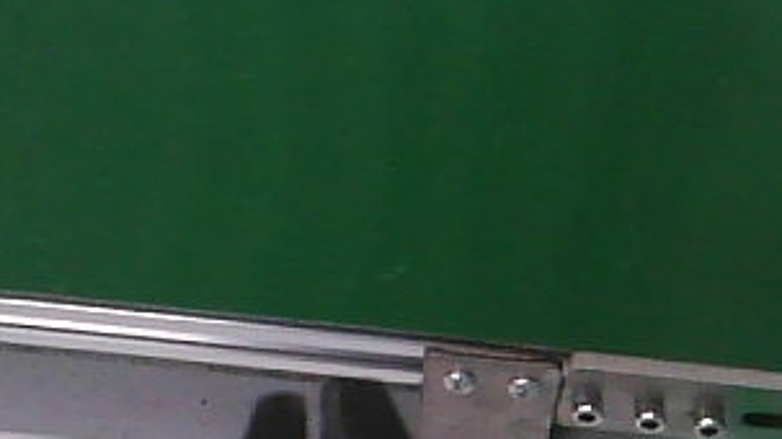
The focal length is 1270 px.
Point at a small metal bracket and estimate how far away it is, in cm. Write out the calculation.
Position in the image: (489, 401)
Endpoints: (421, 413), (552, 428)
Size in the image = √((552 - 421)² + (428 - 413)²) = 132 px
True size ≈ 3.3 cm
Depth = focal length × true size / size in the image = 1270 × 3.3 / 132 = 31.8 cm
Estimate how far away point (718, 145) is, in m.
0.34
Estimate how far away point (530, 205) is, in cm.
33.0
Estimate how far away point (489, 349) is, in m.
0.30
